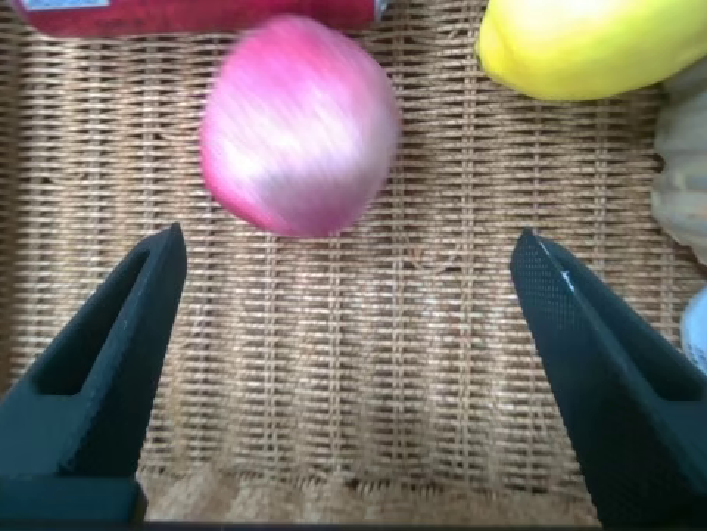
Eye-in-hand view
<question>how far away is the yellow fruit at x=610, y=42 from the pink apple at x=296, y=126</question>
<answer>4.2 inches</answer>
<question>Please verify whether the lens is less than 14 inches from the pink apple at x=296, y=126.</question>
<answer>yes</answer>
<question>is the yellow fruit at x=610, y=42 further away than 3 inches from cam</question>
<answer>yes</answer>
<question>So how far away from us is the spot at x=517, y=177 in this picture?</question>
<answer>8.6 inches</answer>
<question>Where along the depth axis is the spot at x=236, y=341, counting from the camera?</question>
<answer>8.6 inches</answer>
